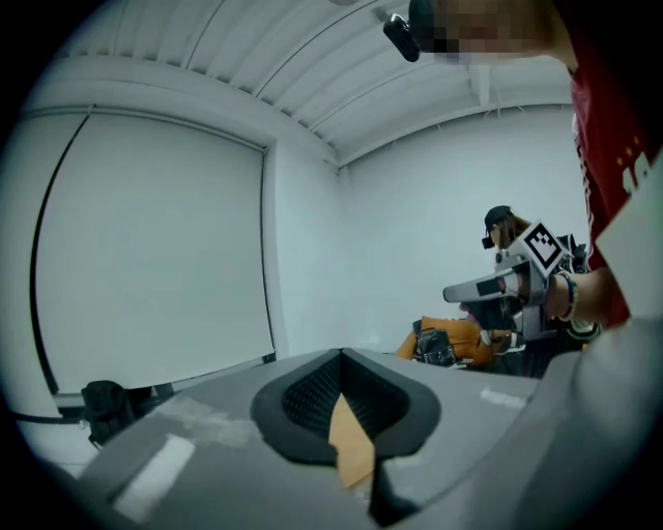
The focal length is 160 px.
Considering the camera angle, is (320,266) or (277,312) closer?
(277,312)

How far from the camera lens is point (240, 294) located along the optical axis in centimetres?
101.8

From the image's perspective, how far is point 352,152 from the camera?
1.603 metres

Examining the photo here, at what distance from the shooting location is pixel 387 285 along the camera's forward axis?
1.602 metres

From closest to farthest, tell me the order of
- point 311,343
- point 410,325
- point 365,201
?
1. point 311,343
2. point 410,325
3. point 365,201

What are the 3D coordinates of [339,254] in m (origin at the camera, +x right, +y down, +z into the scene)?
(0.060, -0.142, 1.742)

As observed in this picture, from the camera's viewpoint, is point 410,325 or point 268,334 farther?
point 410,325

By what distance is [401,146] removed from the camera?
1437mm

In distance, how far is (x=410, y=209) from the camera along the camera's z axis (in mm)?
1443

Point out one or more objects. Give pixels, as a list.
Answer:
- table (352, 445)

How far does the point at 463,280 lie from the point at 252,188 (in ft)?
6.692

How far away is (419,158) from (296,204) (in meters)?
1.365

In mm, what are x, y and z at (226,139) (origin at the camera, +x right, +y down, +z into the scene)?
(-955, -1137, 992)

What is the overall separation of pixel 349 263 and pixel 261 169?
4.555 ft

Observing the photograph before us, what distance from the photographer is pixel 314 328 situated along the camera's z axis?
4.205ft

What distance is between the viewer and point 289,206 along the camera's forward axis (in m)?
1.261

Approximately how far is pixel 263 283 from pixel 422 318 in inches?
55.63

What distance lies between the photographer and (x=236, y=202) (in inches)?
42.13
